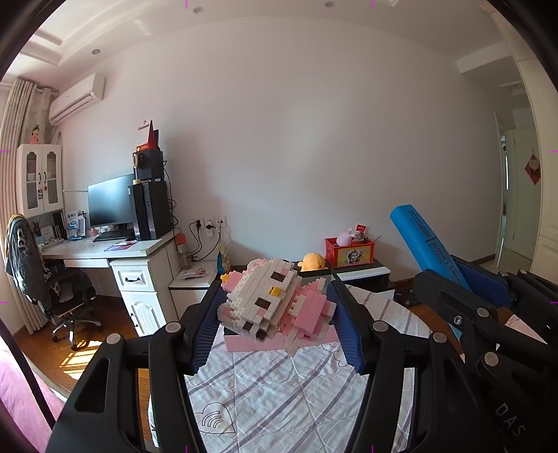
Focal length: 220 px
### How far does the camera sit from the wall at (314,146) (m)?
around 1.48 m

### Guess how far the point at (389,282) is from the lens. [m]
around 1.37 m

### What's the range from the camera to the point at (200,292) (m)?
around 1.23 m

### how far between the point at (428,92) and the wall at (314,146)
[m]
around 1.46 m

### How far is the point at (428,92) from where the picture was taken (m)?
around 1.39 m

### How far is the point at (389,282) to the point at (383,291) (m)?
around 0.12 m

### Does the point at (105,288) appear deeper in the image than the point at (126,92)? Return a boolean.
true

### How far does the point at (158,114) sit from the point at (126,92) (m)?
around 0.49 m

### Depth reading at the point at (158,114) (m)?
around 1.35 m

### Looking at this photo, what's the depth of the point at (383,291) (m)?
around 1.30 m

